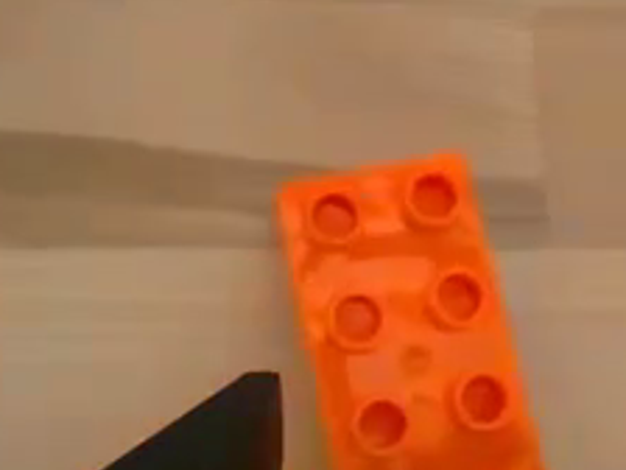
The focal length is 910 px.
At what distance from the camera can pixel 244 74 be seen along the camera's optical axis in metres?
0.163

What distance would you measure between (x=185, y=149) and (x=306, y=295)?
0.035 meters

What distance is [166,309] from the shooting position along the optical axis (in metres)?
0.153

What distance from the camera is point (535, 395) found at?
164mm

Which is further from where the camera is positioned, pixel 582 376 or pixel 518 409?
pixel 582 376

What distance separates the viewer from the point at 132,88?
0.159 meters

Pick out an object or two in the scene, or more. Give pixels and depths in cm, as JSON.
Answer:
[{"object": "orange-red studded block", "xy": [417, 367], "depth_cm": 14.3}]

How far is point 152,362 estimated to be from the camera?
0.497 feet

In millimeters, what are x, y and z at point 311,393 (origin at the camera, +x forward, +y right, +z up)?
(155, 0, -27)

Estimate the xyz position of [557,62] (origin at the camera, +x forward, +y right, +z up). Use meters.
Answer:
(0.177, 0.049, 0.034)

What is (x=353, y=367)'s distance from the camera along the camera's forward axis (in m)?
0.142

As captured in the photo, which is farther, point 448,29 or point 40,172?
point 448,29

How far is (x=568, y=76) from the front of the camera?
0.177 meters

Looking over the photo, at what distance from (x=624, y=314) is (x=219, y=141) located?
0.273ft

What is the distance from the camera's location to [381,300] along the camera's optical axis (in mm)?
144

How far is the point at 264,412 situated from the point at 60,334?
0.066 m

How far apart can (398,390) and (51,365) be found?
56 millimetres
